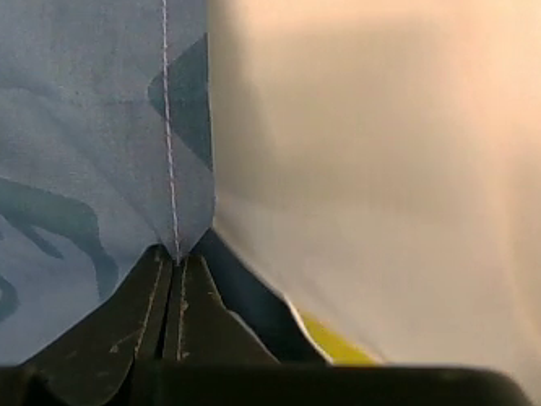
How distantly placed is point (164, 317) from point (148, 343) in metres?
0.012

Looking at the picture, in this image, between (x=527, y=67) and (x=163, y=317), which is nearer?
(x=163, y=317)

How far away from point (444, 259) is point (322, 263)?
0.043 metres

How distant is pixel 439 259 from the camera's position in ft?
0.767

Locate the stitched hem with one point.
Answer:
(173, 237)

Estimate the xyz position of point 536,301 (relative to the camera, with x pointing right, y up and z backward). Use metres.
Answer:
(0.096, -0.035, -0.242)

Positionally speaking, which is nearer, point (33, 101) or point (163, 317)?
point (163, 317)

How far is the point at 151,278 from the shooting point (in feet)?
0.395

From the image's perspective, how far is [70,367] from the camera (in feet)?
0.256

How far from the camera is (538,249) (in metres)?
0.239

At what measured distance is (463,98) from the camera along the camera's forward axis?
22.6 cm

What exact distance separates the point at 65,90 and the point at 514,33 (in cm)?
15.5

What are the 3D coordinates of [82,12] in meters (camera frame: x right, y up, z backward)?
(-0.063, 0.064, -0.208)

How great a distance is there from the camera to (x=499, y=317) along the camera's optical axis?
0.238 meters

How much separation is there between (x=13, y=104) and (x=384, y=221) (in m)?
0.138

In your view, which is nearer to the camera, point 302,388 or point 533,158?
point 302,388

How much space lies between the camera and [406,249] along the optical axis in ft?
0.767

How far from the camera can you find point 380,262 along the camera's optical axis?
23.5cm
